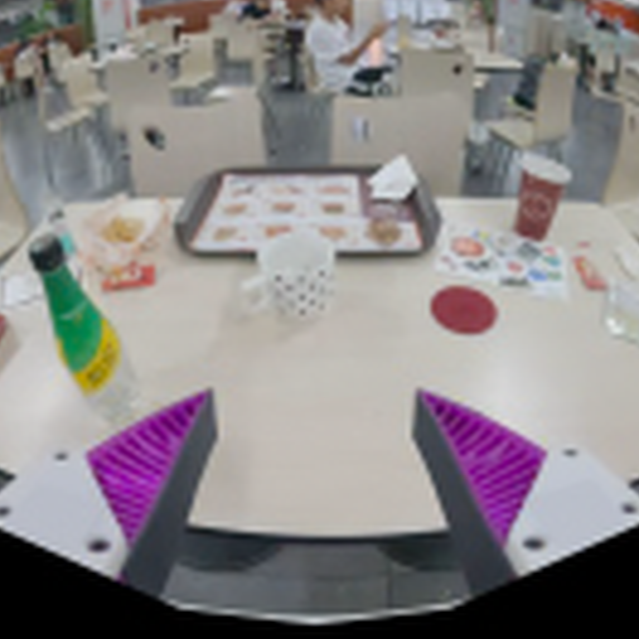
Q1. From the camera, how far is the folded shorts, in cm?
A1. The camera can't see the folded shorts from here.

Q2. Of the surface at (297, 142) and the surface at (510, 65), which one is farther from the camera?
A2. the surface at (297, 142)

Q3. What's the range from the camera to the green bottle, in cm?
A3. 33 centimeters

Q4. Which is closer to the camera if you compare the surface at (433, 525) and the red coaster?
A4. the surface at (433, 525)

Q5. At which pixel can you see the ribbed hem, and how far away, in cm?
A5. There isn't a ribbed hem in this view.

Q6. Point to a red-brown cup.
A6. (534, 196)

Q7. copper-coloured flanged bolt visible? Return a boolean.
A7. false

